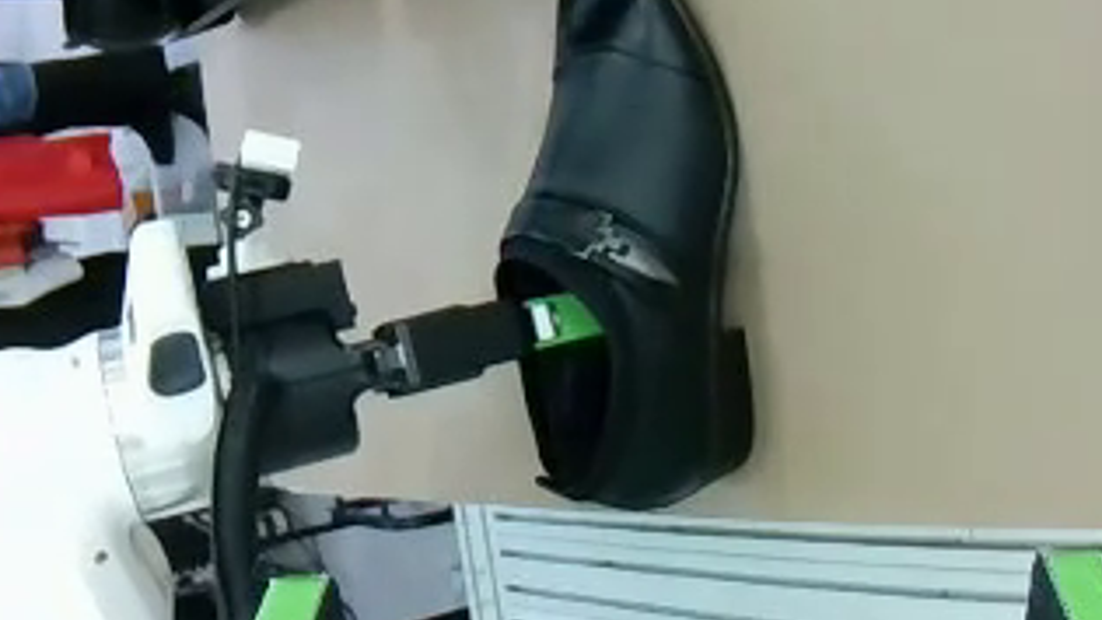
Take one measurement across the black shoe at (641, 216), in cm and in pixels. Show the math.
True size: about 9.9 cm
Edge pixels: (508, 224), (728, 211)
Size in pixels = sqrt((728 - 508)^2 + (224 - 211)^2) = 220 px
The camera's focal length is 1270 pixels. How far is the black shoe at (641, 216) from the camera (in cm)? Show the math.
Depth = focal length * true size / size in pixels = 1270 * 9.9 / 220 = 57.1 cm
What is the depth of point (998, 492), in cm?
50.3
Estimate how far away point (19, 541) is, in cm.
46.2
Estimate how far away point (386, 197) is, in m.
0.82
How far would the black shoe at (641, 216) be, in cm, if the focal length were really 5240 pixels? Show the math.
Depth = focal length * true size / size in pixels = 5240 * 9.9 / 220 = 235.8 cm
